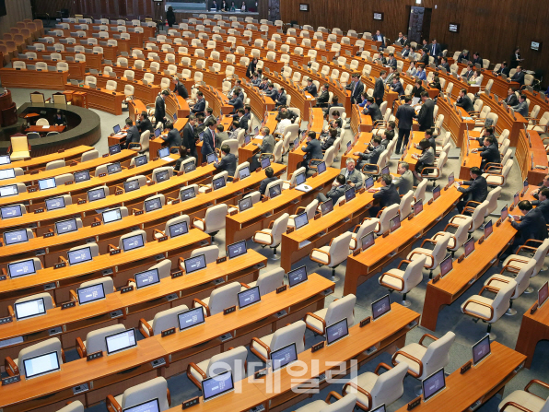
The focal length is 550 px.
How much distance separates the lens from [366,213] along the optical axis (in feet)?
34.9

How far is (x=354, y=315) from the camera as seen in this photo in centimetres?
800

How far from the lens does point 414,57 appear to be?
21014 millimetres

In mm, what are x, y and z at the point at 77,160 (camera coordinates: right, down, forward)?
(-5079, -1166, 14204)

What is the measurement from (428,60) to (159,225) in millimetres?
14186

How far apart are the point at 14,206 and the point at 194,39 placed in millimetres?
17486

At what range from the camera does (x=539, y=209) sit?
883 centimetres

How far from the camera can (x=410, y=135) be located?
547 inches

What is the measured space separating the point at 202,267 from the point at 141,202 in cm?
335

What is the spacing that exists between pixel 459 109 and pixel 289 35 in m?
13.4

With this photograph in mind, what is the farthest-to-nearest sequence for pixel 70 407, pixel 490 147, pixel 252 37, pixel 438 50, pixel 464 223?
1. pixel 252 37
2. pixel 438 50
3. pixel 490 147
4. pixel 464 223
5. pixel 70 407

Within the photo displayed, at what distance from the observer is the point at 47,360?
238 inches

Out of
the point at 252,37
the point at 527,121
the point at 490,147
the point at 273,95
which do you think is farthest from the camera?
the point at 252,37

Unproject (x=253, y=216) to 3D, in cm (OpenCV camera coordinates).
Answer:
(-37, 18, 989)

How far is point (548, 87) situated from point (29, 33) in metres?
22.1

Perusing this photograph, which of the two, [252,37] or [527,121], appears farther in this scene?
[252,37]

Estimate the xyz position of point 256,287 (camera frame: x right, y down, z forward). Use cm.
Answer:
(-24, 111, 746)

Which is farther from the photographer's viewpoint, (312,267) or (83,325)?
(312,267)

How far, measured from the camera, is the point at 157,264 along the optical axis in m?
8.33

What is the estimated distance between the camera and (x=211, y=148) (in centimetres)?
1319

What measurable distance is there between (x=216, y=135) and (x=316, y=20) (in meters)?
17.4

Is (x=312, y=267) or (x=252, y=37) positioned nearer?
(x=312, y=267)

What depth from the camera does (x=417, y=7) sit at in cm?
2549
